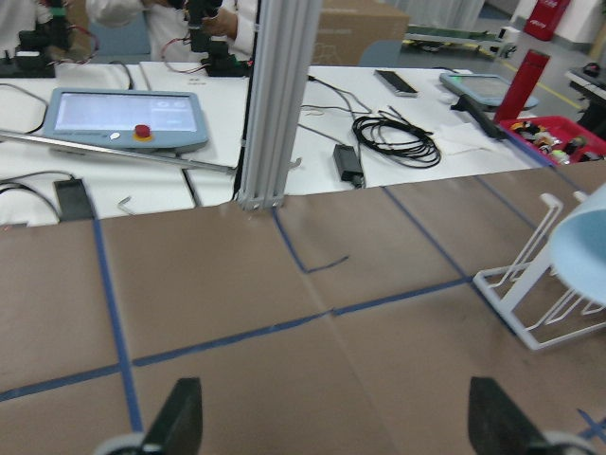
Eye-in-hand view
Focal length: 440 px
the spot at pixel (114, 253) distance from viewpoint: 0.560m
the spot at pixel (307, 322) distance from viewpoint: 0.545m
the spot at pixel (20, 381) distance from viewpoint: 0.423m
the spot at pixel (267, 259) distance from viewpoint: 0.609m
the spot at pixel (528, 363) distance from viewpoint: 0.572m
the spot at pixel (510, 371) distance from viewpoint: 0.557m
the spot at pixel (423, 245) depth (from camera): 0.704m
